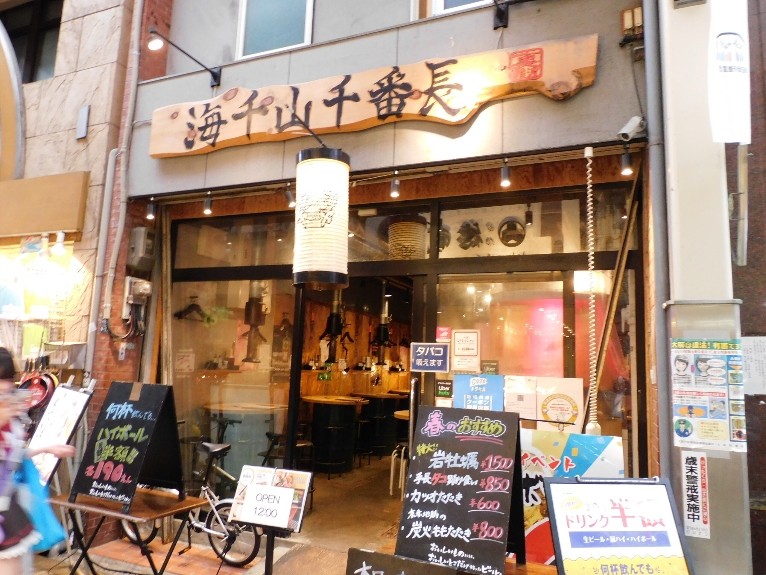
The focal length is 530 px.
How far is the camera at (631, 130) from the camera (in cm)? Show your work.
Opposite edges: (642, 118), (621, 139)
Actual span: about 16.7 cm
Apparent span = sqrt((642 - 621)^2 + (139 - 118)^2) = 30 px
Distance = focal length * actual span / apparent span = 530 * 16.7 / 30 = 295.0 cm
